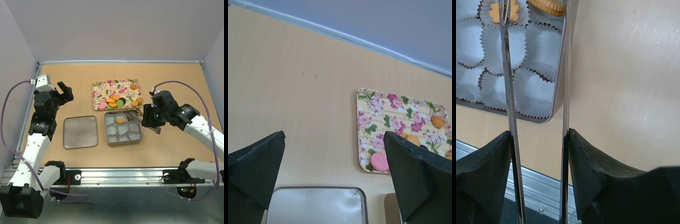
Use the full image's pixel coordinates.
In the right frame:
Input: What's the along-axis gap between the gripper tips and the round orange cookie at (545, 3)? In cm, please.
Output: Estimated 16 centimetres.
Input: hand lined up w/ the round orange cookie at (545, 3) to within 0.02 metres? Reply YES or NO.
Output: NO
